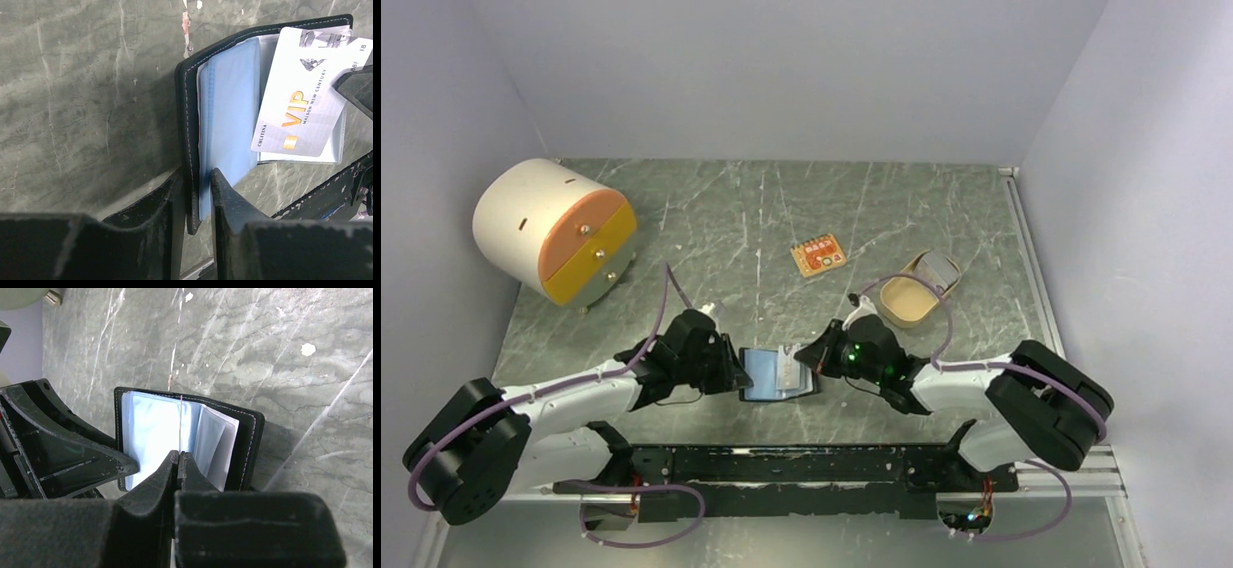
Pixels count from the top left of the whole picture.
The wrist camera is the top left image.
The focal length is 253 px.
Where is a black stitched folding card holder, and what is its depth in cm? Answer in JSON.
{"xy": [187, 116], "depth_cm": 11.2}
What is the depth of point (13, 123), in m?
0.101
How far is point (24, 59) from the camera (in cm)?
9.6
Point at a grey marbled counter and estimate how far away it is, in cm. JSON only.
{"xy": [67, 105], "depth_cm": 11.1}
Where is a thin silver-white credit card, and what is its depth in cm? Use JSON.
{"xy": [303, 96], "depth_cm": 16.2}
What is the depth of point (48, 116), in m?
0.108
